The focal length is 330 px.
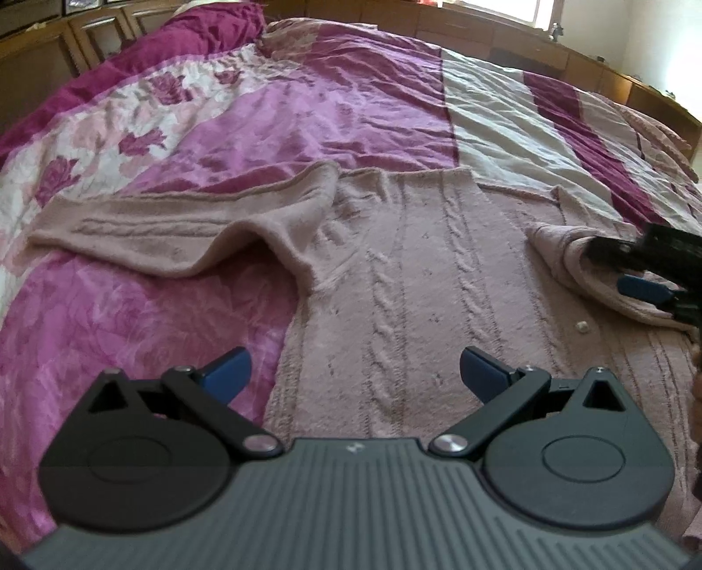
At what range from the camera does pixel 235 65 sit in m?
0.78

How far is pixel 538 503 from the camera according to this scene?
3.8 cm

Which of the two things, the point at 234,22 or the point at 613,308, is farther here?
the point at 234,22

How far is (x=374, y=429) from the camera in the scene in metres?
0.17

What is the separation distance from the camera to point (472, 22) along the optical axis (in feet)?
5.40

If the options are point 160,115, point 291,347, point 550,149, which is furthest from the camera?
point 550,149

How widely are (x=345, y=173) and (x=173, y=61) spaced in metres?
0.62

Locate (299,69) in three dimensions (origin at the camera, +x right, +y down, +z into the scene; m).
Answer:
(-0.160, -0.566, 0.792)

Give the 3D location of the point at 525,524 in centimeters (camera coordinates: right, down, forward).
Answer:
(2.7, 4.1, 3.5)

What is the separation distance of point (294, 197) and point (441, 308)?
0.553 ft

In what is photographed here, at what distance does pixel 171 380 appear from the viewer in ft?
0.26

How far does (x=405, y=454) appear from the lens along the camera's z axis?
56mm

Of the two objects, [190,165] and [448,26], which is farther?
[448,26]

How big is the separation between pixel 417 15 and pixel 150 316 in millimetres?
2348

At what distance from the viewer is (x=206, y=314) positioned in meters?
0.22

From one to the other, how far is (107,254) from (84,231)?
0.226 feet

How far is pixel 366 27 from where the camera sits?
1018 millimetres

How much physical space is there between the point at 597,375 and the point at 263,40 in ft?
4.33

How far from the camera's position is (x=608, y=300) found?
234mm

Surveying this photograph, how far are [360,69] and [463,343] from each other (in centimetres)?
77.1

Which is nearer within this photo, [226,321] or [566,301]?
[226,321]

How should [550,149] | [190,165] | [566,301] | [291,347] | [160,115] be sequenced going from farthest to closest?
[550,149], [160,115], [190,165], [566,301], [291,347]

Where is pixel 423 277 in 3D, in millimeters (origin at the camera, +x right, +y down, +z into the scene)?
(56, 7, 266)
